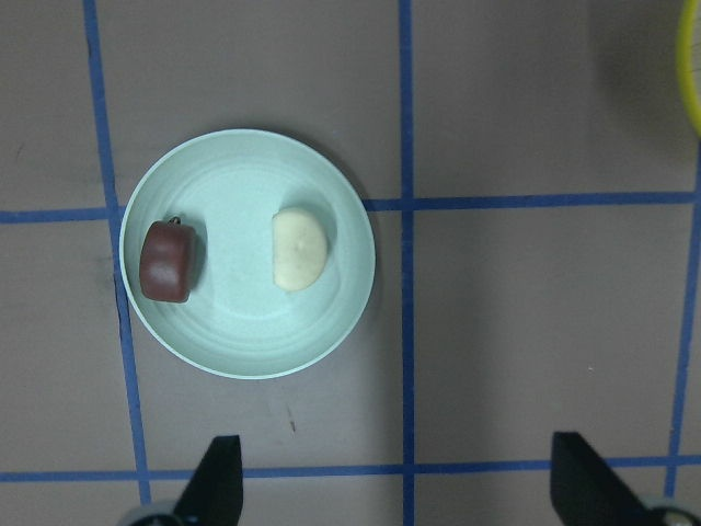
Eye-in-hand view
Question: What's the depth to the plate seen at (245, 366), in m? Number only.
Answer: 0.425

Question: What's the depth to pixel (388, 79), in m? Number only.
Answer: 0.401

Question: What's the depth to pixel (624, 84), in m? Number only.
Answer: 0.403

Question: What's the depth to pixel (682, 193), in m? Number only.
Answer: 0.419

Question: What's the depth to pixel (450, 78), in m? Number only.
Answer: 0.402

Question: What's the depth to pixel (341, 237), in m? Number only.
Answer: 0.419

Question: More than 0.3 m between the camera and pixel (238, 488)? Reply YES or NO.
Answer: NO

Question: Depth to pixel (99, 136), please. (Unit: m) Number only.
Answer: 0.408

